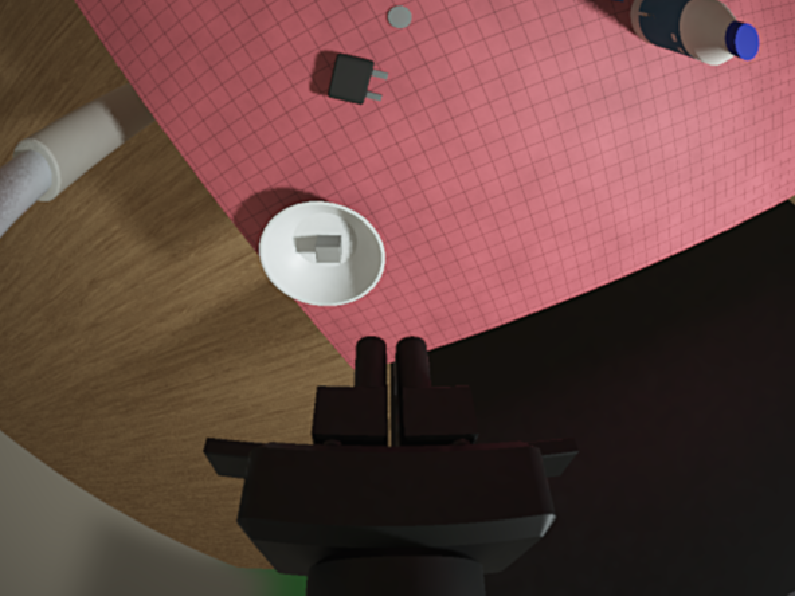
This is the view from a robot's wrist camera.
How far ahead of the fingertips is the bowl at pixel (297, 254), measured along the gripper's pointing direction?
approximately 29.5 cm
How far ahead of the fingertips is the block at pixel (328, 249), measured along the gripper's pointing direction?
approximately 27.0 cm
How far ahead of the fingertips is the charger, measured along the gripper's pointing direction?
approximately 27.7 cm
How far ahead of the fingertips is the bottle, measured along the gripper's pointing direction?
approximately 19.1 cm
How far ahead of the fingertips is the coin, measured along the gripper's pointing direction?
approximately 29.4 cm
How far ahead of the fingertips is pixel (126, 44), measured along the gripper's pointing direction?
approximately 30.1 cm
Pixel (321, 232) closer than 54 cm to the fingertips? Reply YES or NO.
YES
